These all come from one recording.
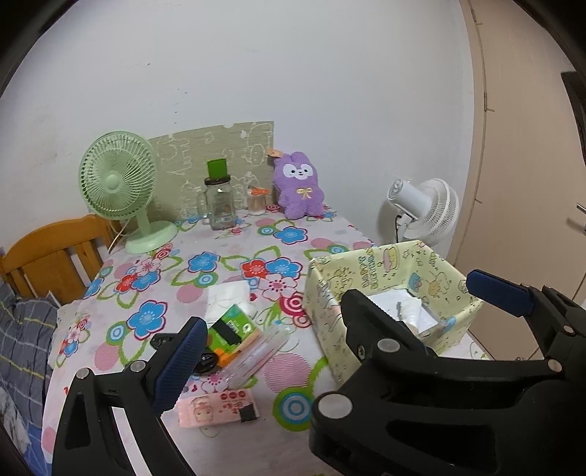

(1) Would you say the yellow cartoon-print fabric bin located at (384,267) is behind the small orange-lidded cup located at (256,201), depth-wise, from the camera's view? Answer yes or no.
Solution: No.
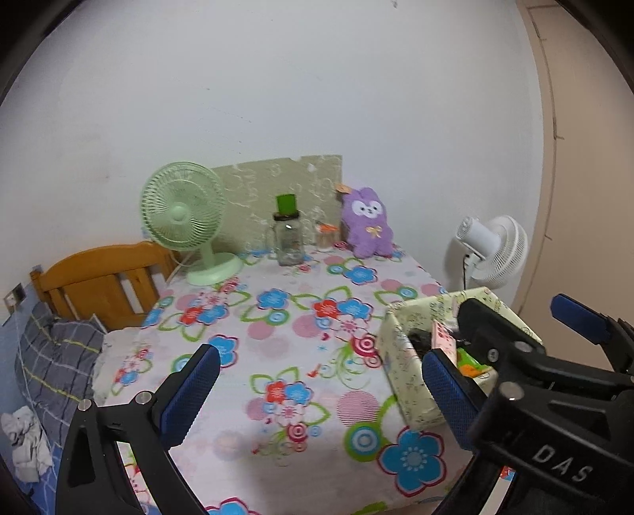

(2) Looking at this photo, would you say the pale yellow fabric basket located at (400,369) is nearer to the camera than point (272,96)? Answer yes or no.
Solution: Yes.
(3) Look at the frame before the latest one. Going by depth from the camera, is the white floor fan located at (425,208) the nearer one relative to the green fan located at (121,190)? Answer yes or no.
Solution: No.
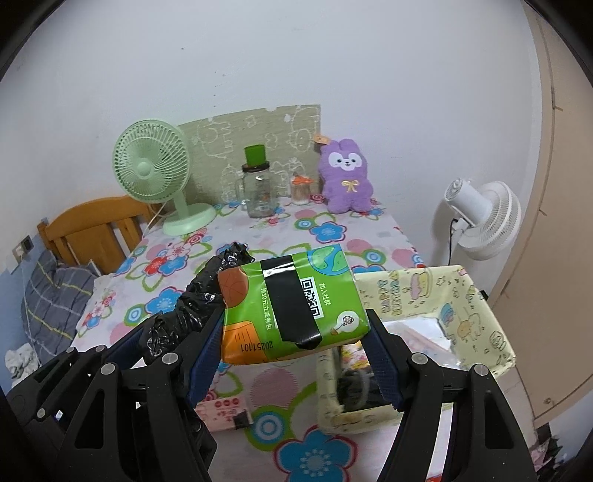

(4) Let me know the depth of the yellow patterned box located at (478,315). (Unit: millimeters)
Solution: 188
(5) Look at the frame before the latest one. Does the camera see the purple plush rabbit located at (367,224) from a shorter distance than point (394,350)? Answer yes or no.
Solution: No.
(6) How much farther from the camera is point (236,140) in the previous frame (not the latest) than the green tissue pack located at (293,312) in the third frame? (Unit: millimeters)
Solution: 492
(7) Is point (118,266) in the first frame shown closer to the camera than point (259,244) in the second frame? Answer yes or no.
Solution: Yes.
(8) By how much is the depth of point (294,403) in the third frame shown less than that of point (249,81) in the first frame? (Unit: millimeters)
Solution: 294
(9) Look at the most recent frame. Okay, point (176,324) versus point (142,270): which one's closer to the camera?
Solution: point (176,324)
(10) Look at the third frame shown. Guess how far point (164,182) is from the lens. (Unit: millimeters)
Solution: 446
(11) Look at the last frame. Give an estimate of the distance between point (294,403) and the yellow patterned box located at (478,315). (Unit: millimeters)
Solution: 233
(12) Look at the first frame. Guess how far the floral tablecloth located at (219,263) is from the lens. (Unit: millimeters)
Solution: 451
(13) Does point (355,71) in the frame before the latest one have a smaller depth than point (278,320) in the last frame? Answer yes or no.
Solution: No.
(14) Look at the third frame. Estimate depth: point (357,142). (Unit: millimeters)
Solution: 608
